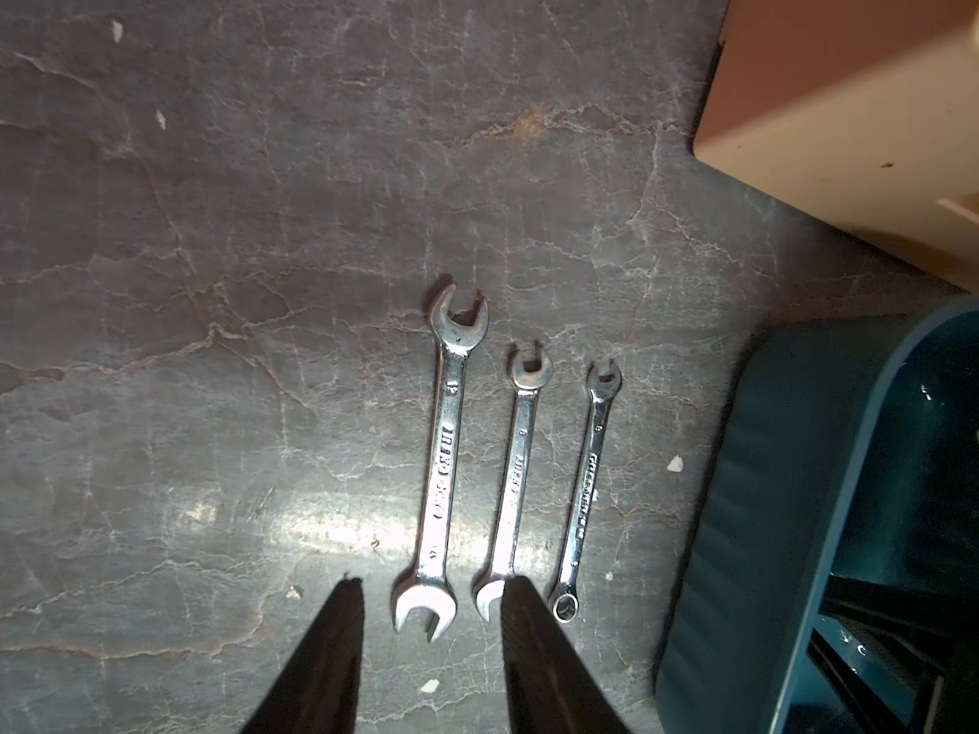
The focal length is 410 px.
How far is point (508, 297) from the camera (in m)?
0.184
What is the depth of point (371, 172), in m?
0.166
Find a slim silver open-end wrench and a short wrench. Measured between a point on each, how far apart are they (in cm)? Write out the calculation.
Slim silver open-end wrench: pixel (422, 589), depth ≈ 18.9 cm
Short wrench: pixel (528, 380), depth ≈ 18.5 cm
Gap in the image plane ≈ 10.2 cm
Depth gap = 18.9 - 18.5 = 0.4 cm
Total distance = √(gap in the image plane² + depth gap²) = √(10.2² + 0.4²) = 10.2 cm
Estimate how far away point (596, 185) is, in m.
0.186
